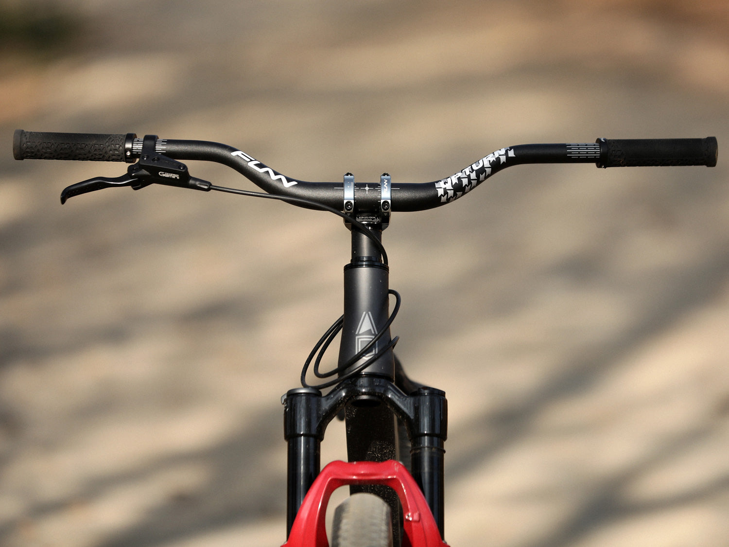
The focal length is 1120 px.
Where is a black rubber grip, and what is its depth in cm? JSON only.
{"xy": [72, 147], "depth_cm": 123.6}
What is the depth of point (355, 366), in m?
1.123
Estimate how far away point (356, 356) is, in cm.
111.4
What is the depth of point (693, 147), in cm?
124.4
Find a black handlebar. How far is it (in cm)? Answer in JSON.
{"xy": [360, 190], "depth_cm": 117.8}
